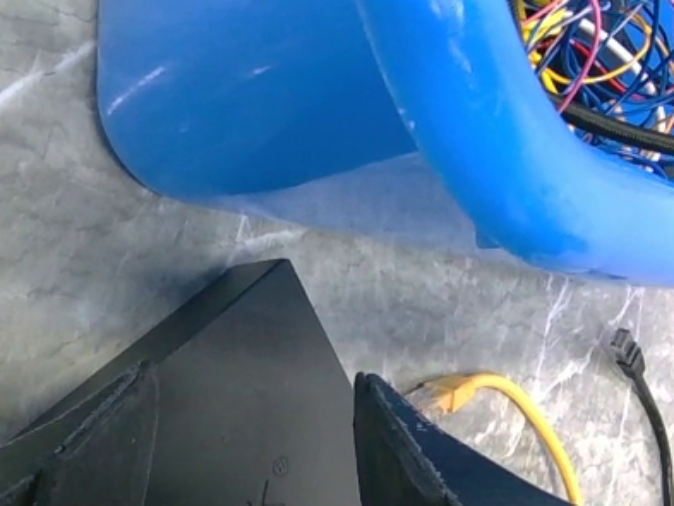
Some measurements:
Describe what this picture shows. A gripper's dark fingers are over a black box-shaped object on a grey marbled surface, near a blue bin full of colourful cables, with the ends of a yellow cable and a black cable lying nearby.
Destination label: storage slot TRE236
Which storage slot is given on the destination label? The storage slot is TRE236.
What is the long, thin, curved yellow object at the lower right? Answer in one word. Cable
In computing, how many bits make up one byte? Eight bits
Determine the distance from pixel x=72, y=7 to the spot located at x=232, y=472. 5.0 inches
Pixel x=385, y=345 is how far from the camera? 10.0 inches
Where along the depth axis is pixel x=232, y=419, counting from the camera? 6.6 inches
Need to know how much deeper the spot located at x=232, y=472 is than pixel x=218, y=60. 1.2 inches
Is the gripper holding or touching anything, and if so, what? A black, box-shaped object is between the gripper's fingers, but it isn't clear whether they are touching it.
